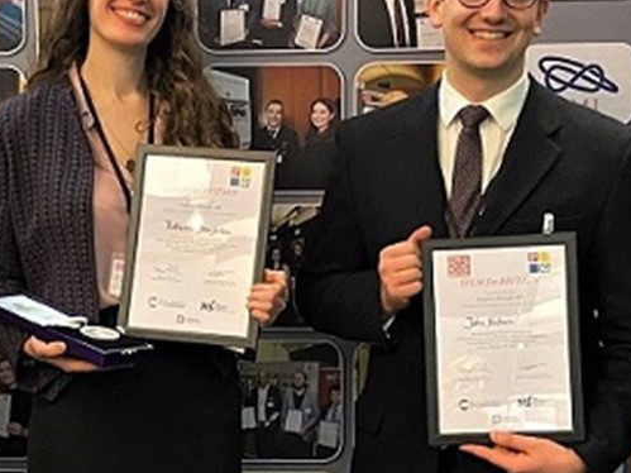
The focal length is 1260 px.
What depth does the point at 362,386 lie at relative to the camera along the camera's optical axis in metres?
2.51

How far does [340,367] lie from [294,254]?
1.07ft

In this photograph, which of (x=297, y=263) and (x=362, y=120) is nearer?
(x=362, y=120)

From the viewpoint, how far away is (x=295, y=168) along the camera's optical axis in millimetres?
3128

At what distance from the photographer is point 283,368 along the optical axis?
322 cm

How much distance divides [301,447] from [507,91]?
130 centimetres

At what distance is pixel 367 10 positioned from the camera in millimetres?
3097

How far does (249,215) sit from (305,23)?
0.83m

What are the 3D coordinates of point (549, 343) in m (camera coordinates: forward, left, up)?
(2.21, -0.39, -0.18)

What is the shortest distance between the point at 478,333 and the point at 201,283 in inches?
21.3

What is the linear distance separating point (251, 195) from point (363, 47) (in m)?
0.82

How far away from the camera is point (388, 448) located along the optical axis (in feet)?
7.67

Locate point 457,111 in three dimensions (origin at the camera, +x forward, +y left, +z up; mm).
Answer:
(2311, -252, 225)

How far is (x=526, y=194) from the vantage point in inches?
87.9

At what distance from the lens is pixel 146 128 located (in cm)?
254

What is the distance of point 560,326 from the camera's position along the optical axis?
2208 mm

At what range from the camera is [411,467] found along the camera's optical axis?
230 centimetres

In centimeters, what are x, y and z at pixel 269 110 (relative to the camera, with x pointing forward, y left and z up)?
(312, 11, 31)

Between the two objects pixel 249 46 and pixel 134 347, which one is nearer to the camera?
pixel 134 347

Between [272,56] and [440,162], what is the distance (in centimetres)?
91

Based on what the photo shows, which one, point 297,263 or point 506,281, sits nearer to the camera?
point 506,281
